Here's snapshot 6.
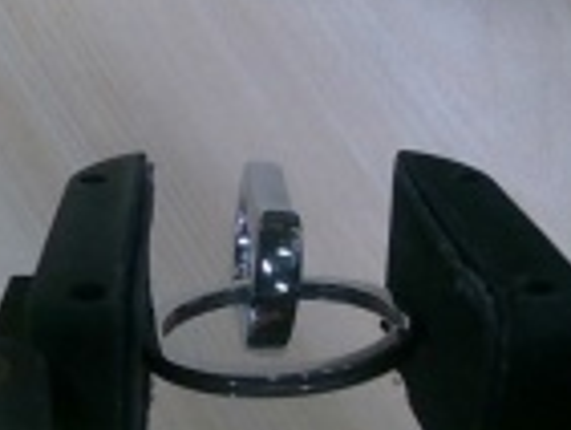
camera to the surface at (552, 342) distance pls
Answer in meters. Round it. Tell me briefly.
Somewhere near 0.08 m.
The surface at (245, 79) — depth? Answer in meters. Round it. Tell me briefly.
The surface at (245, 79) sits about 0.21 m away.
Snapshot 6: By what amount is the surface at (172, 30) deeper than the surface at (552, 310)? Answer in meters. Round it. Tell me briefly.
Roughly 0.13 m.
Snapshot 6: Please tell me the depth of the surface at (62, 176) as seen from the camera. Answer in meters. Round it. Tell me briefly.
I'd estimate 0.21 m.
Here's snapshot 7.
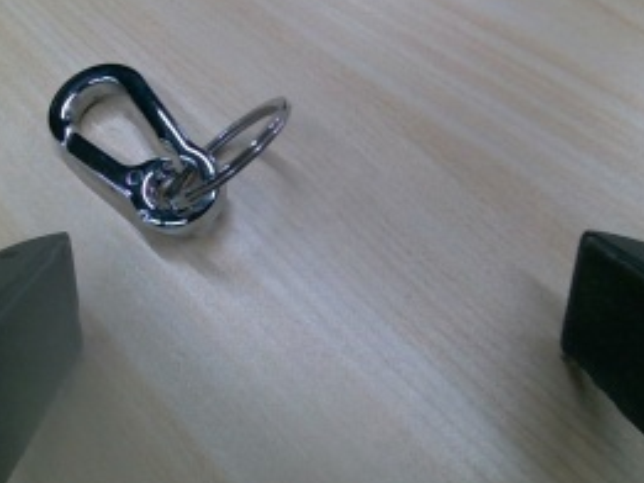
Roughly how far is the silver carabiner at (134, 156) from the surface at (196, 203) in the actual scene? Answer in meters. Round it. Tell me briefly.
About 0.02 m, straight-line.
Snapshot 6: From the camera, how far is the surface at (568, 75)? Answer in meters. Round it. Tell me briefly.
It's about 0.22 m away.
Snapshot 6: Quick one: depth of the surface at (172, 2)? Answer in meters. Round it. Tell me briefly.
Looks like 0.21 m.
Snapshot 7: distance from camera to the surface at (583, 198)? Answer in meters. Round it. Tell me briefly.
I'd estimate 0.12 m.
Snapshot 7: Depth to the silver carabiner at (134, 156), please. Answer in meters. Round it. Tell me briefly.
It's roughly 0.12 m from the lens.
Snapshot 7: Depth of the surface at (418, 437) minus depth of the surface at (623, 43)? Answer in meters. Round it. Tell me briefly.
Close to -0.04 m.
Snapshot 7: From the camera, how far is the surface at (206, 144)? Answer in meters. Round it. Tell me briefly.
Close to 0.12 m.
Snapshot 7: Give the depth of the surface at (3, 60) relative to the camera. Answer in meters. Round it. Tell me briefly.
Maybe 0.12 m.
